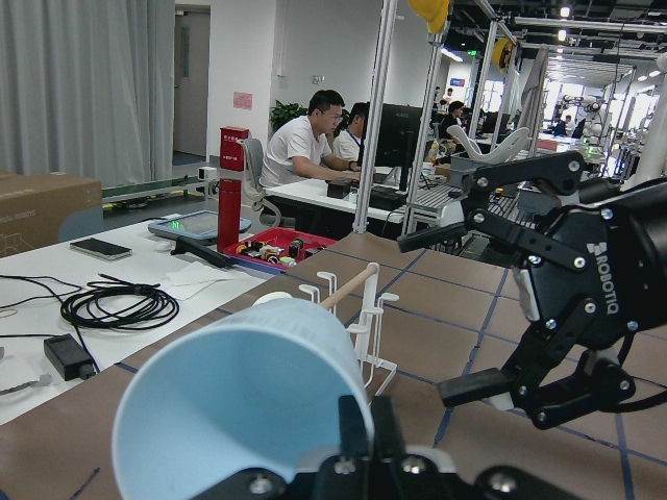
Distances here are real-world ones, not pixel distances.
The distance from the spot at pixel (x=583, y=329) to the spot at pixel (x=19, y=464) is 59 cm.
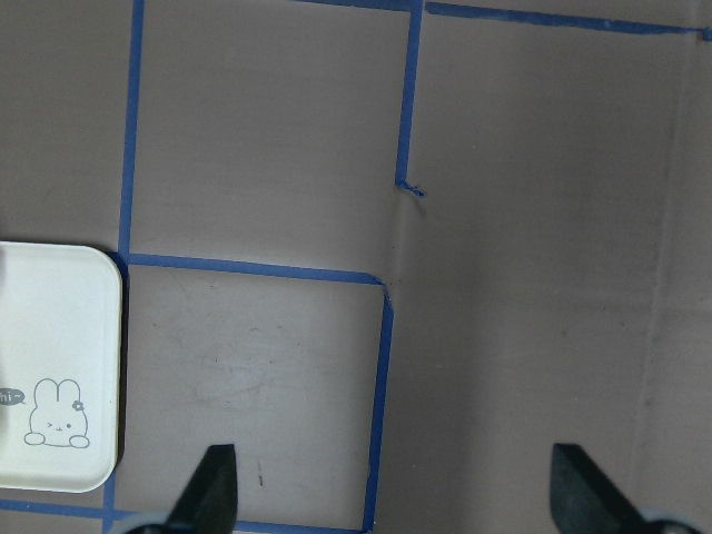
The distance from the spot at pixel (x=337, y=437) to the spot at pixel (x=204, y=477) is 36 cm.
